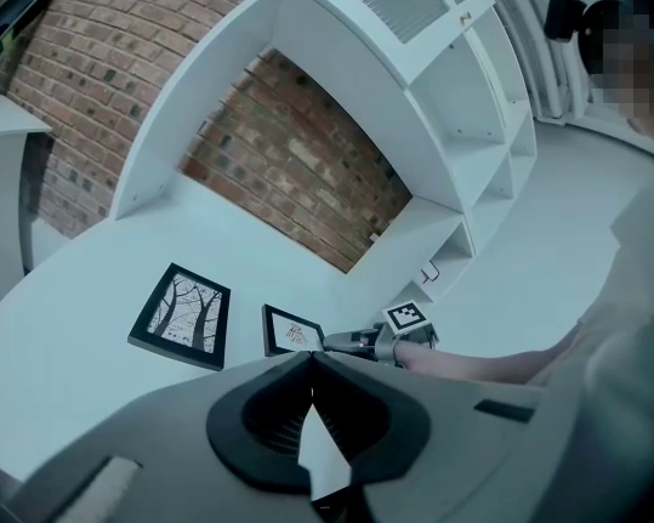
Estimate how far from the lens the little figure drawing at x=293, y=333 is. Roughly is fine.
Answer: roughly 14 inches
Tell me how far it is between pixel x=303, y=202 and the little figure drawing at x=293, y=333. Roughly is fine.
Answer: roughly 18 inches
Find the depth of pixel x=303, y=202. Roughly is fine.
Answer: roughly 25 inches
Between pixel x=149, y=346 and pixel x=365, y=172, which is at greater depth?
Answer: pixel x=365, y=172
Report the depth value at pixel x=243, y=302. Roughly is fine.
Answer: roughly 13 inches
